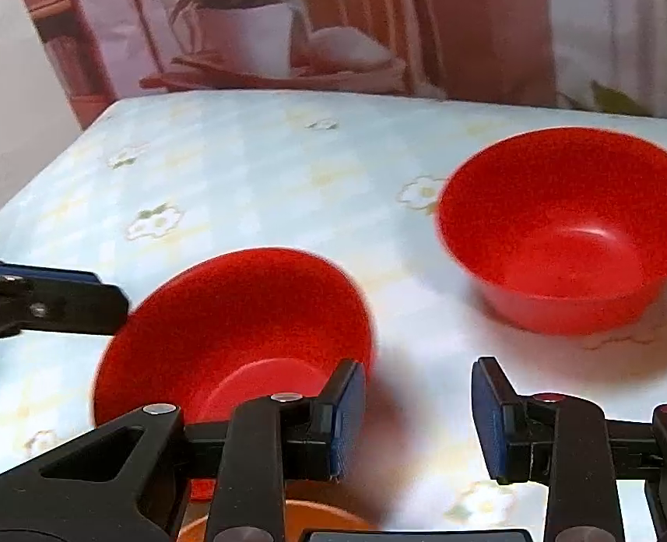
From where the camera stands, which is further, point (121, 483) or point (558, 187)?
point (558, 187)

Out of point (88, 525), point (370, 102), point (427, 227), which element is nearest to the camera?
point (88, 525)

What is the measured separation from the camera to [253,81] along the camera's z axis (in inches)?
25.04

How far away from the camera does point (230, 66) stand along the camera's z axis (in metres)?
0.645

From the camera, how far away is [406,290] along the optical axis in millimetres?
292

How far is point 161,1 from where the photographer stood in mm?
637

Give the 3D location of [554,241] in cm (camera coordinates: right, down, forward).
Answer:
(10.9, -1.4, 27.6)

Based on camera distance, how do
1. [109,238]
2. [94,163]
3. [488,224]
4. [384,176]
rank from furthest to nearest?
[94,163] > [109,238] > [384,176] > [488,224]

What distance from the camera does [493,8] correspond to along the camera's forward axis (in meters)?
0.433

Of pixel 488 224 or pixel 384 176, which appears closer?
pixel 488 224

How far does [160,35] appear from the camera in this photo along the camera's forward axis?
0.685m

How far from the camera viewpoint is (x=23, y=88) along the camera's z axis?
99.0 centimetres

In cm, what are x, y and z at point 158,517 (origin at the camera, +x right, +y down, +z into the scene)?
(-2.5, 3.3, 7.2)

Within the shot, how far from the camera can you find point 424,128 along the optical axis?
0.403 meters

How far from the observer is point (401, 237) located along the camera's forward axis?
1.057 feet

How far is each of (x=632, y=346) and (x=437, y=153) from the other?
195 millimetres

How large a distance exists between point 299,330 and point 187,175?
232mm

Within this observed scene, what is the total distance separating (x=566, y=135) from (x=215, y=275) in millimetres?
180

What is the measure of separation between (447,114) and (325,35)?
7.80 inches

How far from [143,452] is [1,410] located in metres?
0.298

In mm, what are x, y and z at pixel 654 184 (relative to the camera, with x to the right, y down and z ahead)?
(146, -39, 237)

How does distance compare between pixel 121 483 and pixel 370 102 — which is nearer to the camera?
pixel 121 483

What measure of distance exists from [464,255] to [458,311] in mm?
37
